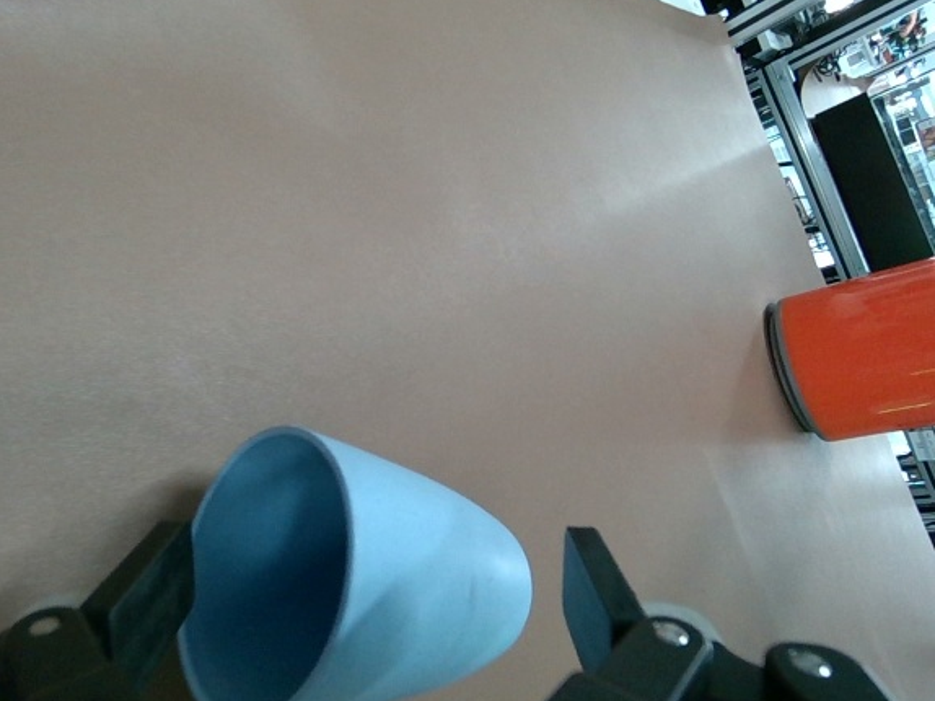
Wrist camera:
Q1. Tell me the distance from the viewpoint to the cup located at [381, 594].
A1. approximately 14 centimetres

